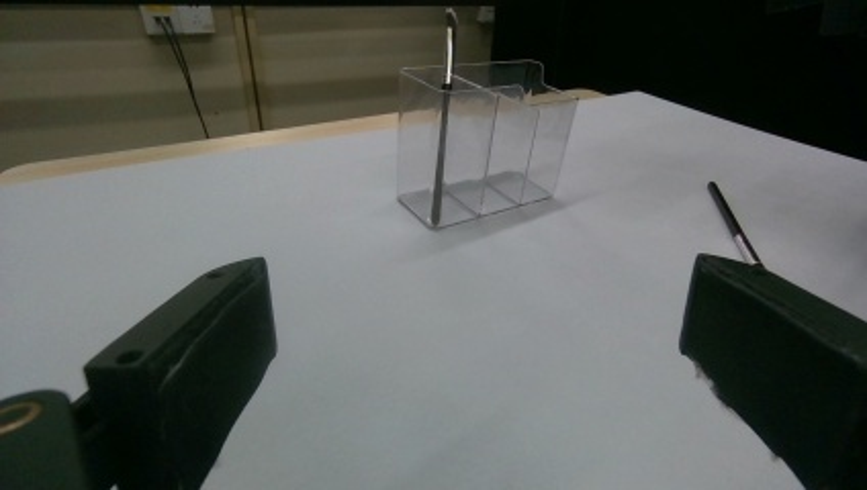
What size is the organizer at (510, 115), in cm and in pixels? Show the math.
True size ≈ 13.0 cm
Edge pixels: (399, 144), (565, 144)
Apparent size = 565 - 399 = 166 px
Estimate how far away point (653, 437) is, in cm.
19.7
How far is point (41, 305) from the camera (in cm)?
23.5
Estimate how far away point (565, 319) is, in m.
0.257
